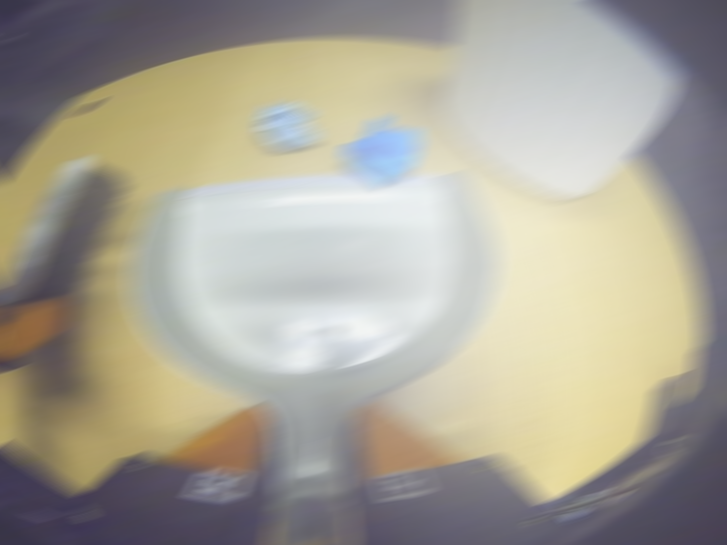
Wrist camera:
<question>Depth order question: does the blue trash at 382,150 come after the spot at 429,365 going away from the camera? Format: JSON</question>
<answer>{"estimate": true}</answer>
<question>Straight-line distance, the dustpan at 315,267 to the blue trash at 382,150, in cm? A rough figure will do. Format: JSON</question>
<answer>{"estimate_cm": 10}</answer>
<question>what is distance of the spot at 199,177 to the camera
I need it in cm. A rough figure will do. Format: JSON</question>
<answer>{"estimate_cm": 20}</answer>
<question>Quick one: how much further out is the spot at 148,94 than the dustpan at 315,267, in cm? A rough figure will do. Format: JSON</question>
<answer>{"estimate_cm": 8}</answer>
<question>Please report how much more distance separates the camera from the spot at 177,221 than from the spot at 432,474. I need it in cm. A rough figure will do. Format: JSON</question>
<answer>{"estimate_cm": 10}</answer>
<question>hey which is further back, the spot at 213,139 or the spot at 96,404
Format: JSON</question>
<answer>{"estimate": "spot at 213,139"}</answer>
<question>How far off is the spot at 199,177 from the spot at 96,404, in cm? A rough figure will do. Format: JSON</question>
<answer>{"estimate_cm": 22}</answer>
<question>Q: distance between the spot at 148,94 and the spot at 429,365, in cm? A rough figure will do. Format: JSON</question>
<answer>{"estimate_cm": 49}</answer>
